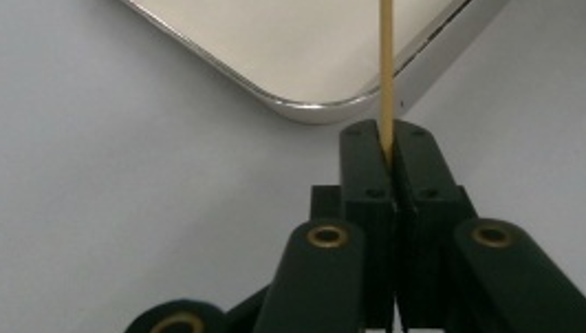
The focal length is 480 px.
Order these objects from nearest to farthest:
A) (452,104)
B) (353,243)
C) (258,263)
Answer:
(353,243), (258,263), (452,104)

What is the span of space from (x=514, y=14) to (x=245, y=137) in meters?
0.12

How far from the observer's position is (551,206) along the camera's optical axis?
0.14 metres

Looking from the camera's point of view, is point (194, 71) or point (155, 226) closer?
point (155, 226)

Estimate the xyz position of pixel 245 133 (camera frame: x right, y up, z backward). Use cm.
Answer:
(-1.5, 1.1, -15.9)

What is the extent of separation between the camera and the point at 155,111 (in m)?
0.17

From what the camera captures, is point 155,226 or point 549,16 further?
point 549,16

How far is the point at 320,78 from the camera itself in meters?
0.17

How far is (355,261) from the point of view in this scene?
6.6 cm

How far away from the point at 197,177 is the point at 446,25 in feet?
0.31

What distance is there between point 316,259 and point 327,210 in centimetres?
2.0

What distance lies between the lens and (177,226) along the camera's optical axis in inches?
5.65

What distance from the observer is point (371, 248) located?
0.253 ft

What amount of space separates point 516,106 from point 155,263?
0.13 meters

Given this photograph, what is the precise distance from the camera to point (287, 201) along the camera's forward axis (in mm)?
145

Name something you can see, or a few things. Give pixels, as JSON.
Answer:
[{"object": "thin wooden stick", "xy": [386, 34]}]

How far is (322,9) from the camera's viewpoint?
0.18 m

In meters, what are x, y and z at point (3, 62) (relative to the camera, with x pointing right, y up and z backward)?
(-0.106, 0.038, -0.180)
